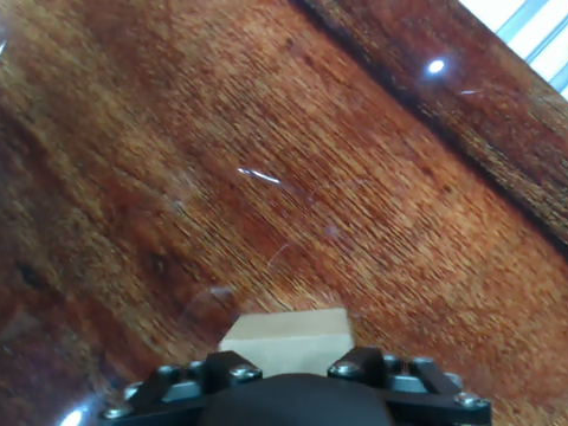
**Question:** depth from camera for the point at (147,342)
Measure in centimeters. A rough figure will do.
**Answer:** Close to 30 centimeters.

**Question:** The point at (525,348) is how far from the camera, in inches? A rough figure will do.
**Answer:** It's 11 inches away.

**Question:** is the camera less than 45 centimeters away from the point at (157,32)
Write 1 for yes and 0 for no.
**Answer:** 1

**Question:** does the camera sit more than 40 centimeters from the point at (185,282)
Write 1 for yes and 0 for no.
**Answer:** 0

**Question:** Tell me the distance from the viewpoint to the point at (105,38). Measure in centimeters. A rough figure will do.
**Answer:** About 30 centimeters from the camera.

